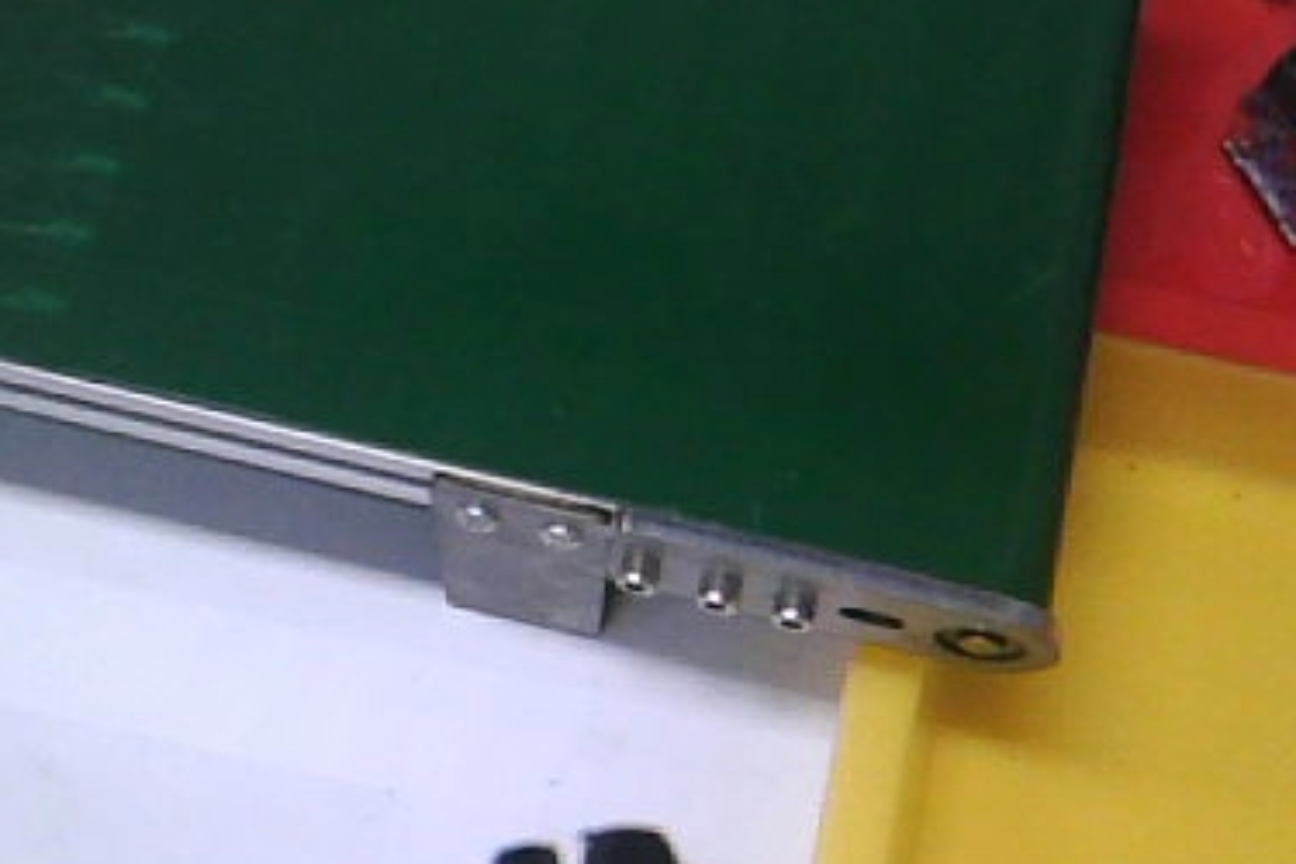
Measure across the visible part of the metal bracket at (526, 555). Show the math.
Real span ~ 3.4 cm
Edges: (436, 537), (605, 572)
Span in pixels = sqrt((605 - 436)**2 + (572 - 537)**2) = 173 px
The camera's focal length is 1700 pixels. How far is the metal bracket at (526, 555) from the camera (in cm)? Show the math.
Depth = focal length * real span / span in pixels = 1700 * 3.4 / 173 = 33.4 cm
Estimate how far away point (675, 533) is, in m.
0.297
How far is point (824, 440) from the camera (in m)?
0.303
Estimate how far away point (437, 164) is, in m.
0.322
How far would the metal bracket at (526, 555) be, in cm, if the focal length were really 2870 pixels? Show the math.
Depth = focal length * real span / span in pixels = 2870 * 3.4 / 173 = 56.4 cm
